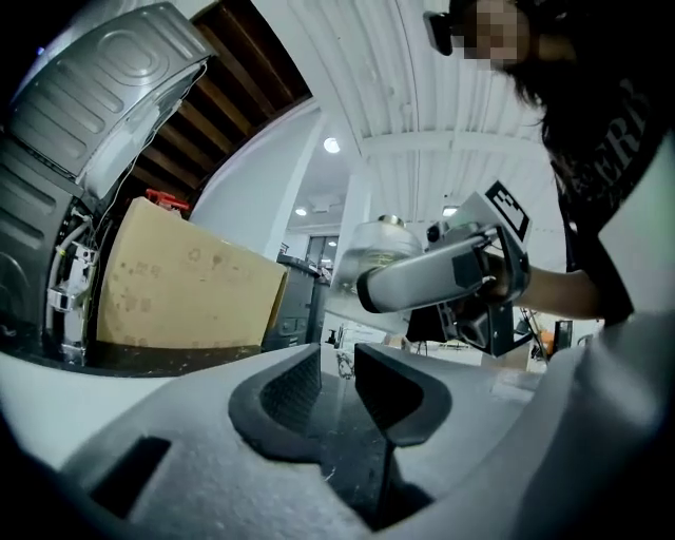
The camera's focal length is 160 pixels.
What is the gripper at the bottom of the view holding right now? Nothing, its jaws are empty.
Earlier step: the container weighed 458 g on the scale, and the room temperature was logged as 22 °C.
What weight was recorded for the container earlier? The container was recorded at 458 g.
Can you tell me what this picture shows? A wide-angle view from a gripper shows its dark jaws in front, a person in a dark top using another grey gripper device near a clear container, and a cardboard box beside grey metal panels in a white-ceilinged room.
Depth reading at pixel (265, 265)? 52.0 cm
